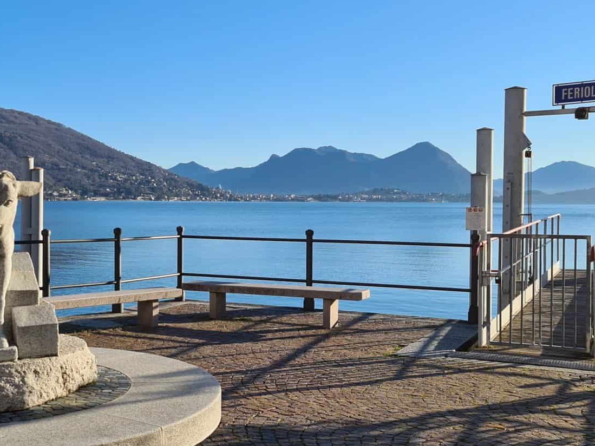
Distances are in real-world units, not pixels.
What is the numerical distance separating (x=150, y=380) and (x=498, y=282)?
586 centimetres

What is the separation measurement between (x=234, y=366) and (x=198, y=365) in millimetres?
351

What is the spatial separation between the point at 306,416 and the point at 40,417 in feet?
7.38

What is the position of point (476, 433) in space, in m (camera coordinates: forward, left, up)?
(4.96, -1.17, -1.41)

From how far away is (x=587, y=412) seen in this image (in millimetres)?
5608

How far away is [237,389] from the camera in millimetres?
5978

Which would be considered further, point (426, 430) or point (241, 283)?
point (241, 283)

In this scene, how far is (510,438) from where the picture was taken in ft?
16.1

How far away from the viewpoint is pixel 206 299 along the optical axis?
1971 centimetres

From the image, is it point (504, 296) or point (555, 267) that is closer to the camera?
point (504, 296)

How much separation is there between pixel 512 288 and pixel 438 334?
1002 millimetres

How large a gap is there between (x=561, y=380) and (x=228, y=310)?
5.02m

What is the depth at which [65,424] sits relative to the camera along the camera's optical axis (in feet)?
11.1

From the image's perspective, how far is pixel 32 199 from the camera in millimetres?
9334

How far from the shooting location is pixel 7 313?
3945 millimetres

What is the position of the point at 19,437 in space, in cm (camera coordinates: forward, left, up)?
(311, 127, -98)

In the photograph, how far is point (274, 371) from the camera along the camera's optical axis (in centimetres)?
671

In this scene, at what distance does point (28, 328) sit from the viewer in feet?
12.6

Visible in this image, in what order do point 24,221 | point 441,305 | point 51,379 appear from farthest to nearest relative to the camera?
point 441,305
point 24,221
point 51,379

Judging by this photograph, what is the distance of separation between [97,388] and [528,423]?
303 cm

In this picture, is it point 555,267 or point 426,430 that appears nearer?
point 426,430

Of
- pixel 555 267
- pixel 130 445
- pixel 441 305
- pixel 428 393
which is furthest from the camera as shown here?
pixel 441 305

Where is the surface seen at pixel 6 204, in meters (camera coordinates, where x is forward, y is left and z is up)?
(3.91, 1.67, 0.10)
